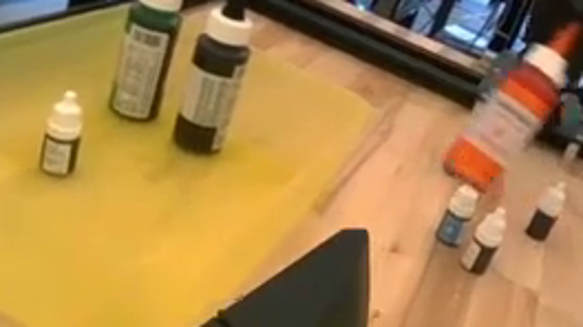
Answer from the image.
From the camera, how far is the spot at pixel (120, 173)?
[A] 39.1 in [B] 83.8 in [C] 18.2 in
[C]
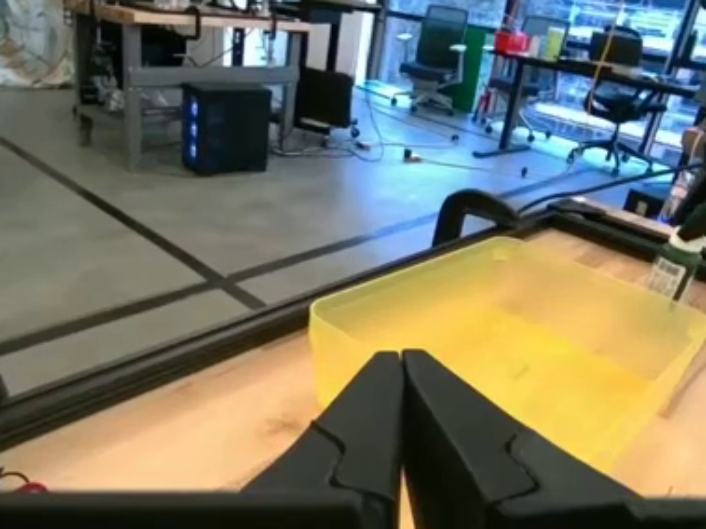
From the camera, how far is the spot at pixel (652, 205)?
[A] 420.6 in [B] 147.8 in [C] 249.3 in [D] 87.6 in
[D]
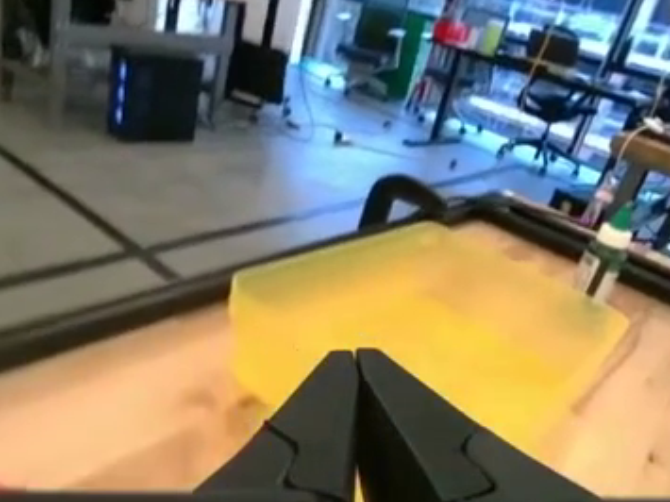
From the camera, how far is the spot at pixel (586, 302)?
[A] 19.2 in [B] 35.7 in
[A]
